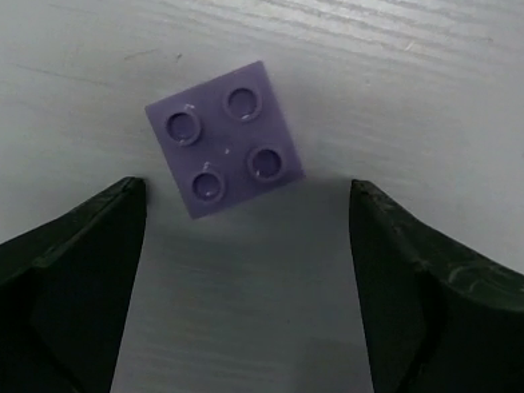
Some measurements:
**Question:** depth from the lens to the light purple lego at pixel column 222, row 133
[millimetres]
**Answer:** Approximately 129 millimetres.

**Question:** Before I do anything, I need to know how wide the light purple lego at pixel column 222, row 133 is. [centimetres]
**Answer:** Approximately 3.1 centimetres.

